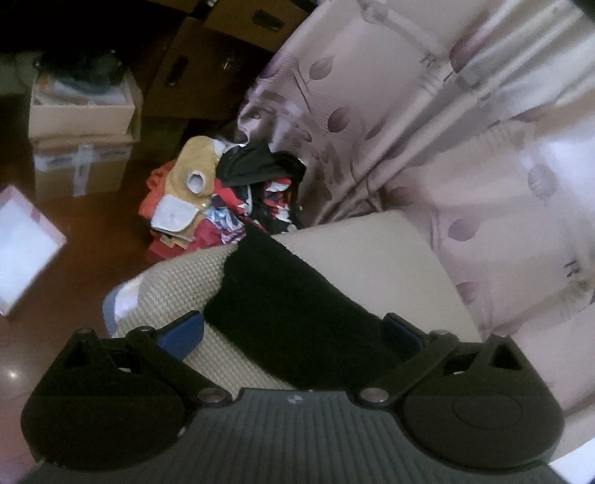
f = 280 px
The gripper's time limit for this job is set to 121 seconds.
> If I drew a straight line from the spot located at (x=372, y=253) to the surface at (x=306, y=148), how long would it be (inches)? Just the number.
17.5
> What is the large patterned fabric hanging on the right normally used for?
Covering a window
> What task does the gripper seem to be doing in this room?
Handling or tidying fabric items
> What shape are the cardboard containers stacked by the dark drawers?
They are rectangular and box-shaped.
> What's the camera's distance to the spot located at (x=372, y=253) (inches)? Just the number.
16.2
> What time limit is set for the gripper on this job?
The time limit is set to 121 seconds.
